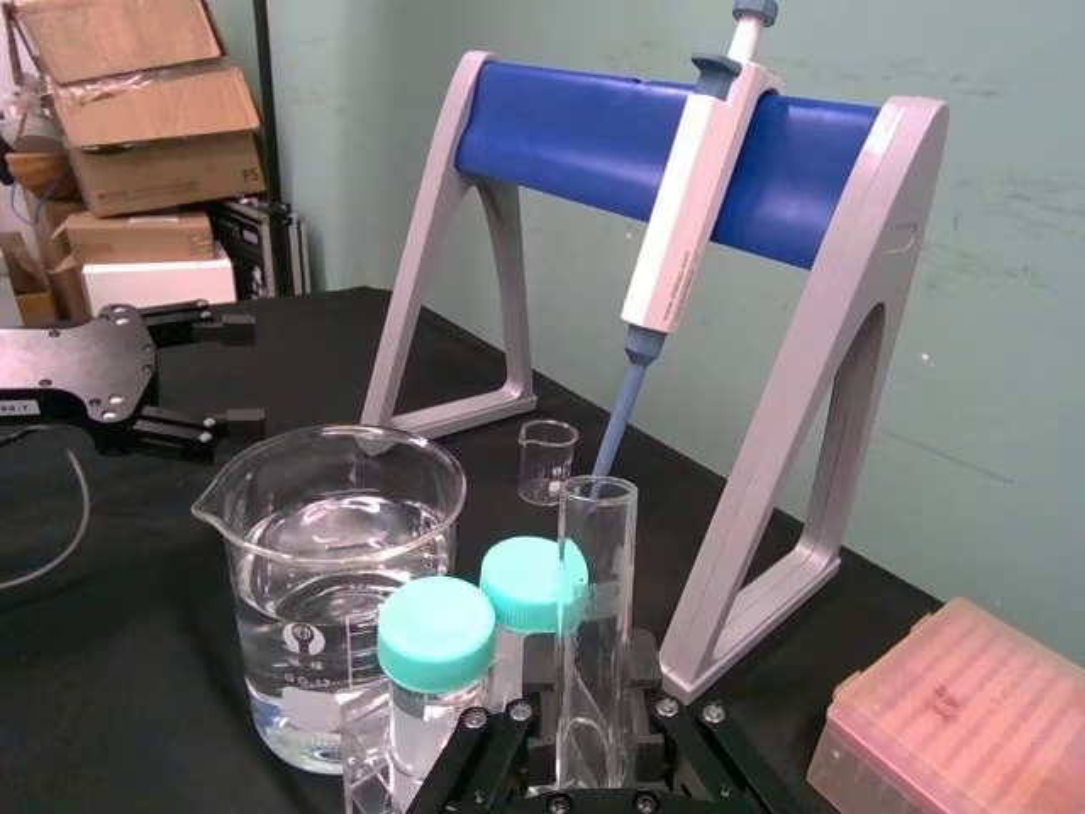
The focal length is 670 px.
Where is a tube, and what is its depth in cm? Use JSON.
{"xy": [597, 516], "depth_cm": 14.4}
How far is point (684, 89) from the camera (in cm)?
32.4
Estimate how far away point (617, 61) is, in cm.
83.9
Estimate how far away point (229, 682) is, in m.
0.309
